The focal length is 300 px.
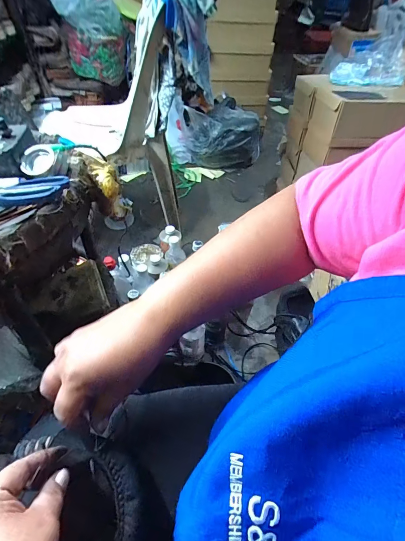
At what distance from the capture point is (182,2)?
645mm

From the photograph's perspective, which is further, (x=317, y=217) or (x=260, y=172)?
(x=260, y=172)

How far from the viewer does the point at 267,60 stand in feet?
5.004

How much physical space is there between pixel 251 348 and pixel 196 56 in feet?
2.508

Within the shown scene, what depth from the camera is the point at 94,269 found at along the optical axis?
1.990ft

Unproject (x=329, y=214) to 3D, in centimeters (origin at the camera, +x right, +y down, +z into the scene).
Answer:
(10.8, -4.8, 25.7)

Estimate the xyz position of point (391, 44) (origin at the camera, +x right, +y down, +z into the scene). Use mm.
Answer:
(671, -801, 1069)

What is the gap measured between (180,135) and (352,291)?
1.492 m

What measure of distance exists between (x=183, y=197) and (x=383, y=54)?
91.0 centimetres

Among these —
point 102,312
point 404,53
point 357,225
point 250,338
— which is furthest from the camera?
point 404,53

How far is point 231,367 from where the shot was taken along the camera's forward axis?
0.815 metres

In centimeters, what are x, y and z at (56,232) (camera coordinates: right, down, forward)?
(-18.8, -4.9, 38.7)

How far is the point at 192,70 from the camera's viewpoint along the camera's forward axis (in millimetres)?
749

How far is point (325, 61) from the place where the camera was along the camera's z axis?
89.15 inches

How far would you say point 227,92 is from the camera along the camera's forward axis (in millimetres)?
1628

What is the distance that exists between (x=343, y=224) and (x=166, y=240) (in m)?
0.778

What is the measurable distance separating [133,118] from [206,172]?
29.87 inches

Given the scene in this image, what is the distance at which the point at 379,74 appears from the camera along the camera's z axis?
1.063 m

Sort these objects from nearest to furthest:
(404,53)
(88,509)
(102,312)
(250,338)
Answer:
(88,509) → (102,312) → (250,338) → (404,53)

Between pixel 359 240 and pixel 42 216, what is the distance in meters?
0.344

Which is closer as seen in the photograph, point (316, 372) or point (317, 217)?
point (316, 372)

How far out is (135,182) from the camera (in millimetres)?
1507
